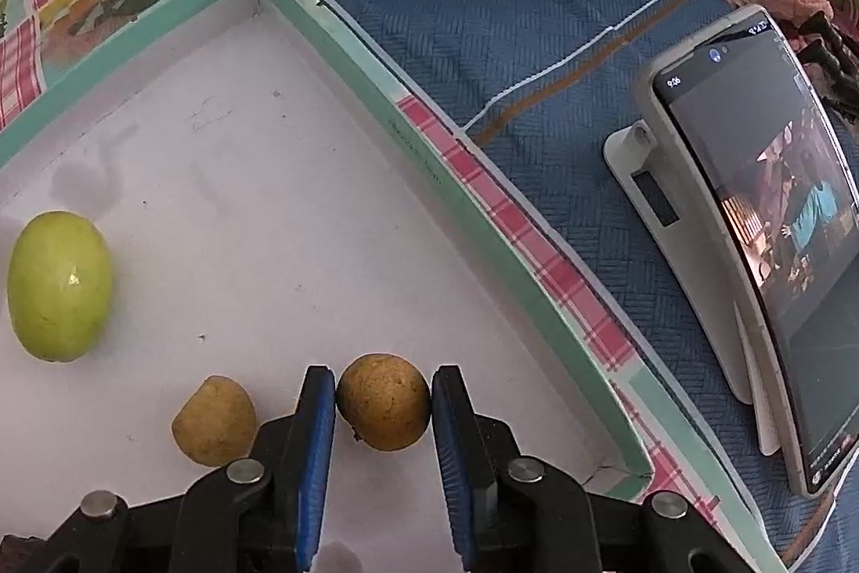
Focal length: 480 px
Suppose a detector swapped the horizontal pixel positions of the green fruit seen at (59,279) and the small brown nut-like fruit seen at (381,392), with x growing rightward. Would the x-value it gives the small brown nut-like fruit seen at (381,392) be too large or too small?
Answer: too small
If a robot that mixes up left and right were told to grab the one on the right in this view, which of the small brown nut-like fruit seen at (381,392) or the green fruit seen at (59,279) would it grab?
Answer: the green fruit
